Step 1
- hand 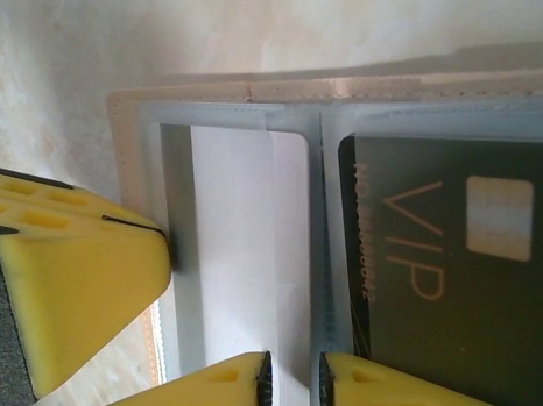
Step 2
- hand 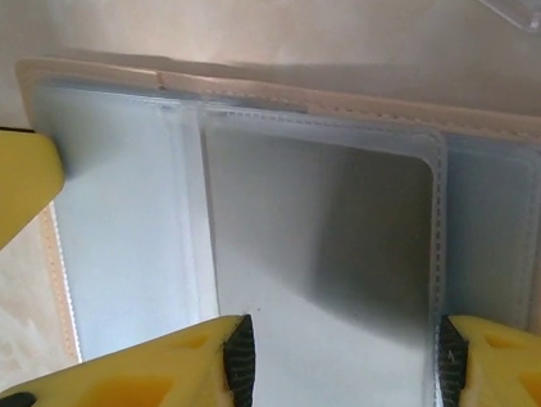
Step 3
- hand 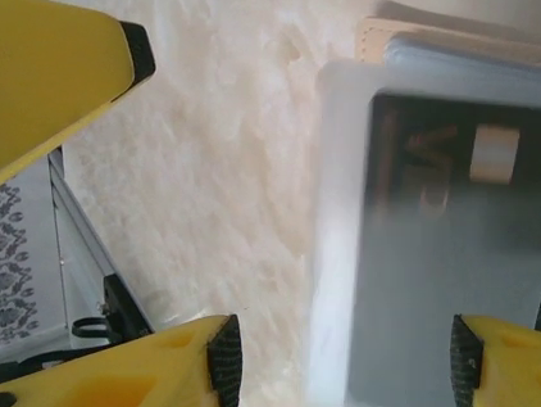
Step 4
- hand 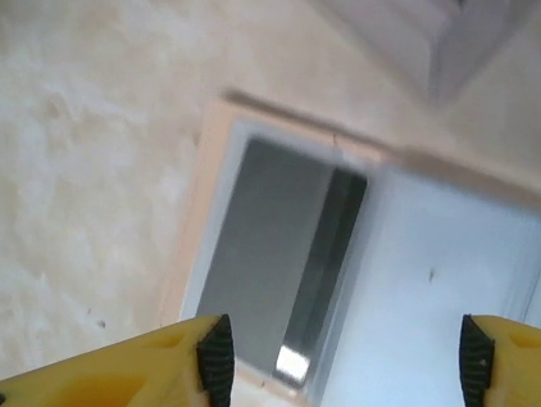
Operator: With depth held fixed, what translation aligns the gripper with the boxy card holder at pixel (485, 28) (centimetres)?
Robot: 4.6 centimeters right; 3.6 centimeters up
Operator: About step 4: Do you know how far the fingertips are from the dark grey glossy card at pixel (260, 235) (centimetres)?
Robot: 11.0 centimeters
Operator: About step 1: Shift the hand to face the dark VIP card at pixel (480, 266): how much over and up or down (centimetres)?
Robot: 2.6 centimeters right; 3.6 centimeters up
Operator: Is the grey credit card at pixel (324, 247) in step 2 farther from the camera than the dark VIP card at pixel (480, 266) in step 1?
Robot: yes
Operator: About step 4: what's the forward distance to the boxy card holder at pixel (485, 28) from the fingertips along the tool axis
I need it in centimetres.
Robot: 9.6 centimeters
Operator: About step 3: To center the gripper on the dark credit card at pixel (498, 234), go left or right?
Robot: right
